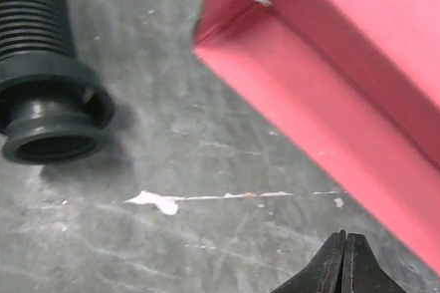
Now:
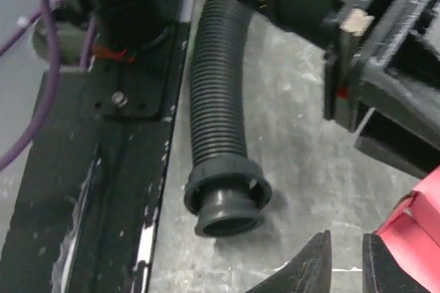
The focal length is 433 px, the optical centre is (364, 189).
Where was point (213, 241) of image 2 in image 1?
[38, 170]
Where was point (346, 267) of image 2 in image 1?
[218, 194]
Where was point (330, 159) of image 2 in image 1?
[192, 68]
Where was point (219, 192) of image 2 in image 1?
[35, 103]
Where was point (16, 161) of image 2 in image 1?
out of view
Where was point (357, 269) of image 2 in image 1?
[232, 196]
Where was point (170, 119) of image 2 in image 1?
out of view
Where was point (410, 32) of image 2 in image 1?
out of view
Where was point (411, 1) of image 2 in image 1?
out of view
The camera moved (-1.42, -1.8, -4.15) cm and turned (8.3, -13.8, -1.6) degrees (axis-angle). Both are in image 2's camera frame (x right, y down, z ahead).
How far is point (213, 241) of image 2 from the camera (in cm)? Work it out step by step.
Same point in image 1: (38, 170)
Lens distortion: too large to triangulate
Depth by eye ≈ 37.3 cm
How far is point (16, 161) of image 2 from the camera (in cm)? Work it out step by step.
Same point in image 1: out of view, so can't triangulate
Depth by eye ≈ 37.9 cm
